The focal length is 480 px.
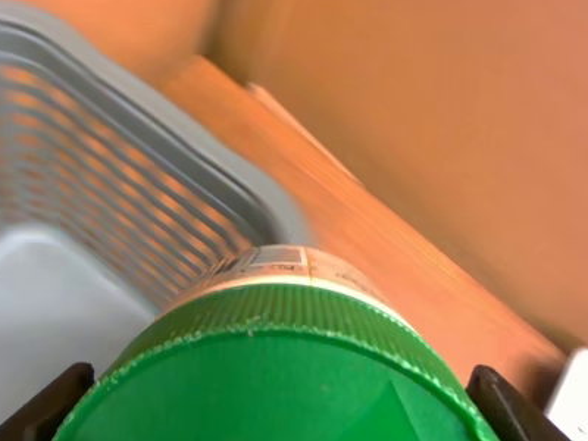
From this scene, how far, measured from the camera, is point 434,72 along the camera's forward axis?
577 mm

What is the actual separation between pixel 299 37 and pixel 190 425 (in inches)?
26.12

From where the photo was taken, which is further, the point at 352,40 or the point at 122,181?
the point at 352,40

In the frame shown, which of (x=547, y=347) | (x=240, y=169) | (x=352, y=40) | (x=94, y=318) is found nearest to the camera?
(x=240, y=169)

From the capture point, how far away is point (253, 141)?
68.4 cm

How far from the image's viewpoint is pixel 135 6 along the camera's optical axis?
555mm

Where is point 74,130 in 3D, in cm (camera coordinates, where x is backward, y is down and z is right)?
(-34.5, -6.8, -16.5)

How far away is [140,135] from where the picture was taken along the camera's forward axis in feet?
1.021

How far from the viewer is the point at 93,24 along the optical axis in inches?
20.09

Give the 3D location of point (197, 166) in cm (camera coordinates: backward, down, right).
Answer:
(-30.4, -3.4, -6.2)

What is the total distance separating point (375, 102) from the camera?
2.142 feet

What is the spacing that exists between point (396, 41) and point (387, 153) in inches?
6.34

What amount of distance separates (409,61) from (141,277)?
39.9 centimetres

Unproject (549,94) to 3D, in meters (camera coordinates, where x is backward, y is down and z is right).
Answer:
(-0.516, -0.129, 0.261)

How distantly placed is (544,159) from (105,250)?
0.488 m

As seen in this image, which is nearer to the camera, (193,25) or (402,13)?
(402,13)

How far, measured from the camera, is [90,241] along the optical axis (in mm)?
474

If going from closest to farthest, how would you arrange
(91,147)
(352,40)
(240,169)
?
(240,169) < (91,147) < (352,40)

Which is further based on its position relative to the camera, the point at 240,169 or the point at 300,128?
the point at 300,128

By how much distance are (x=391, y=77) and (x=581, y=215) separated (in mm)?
272

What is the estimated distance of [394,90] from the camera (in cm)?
62.5

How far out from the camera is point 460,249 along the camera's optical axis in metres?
0.710
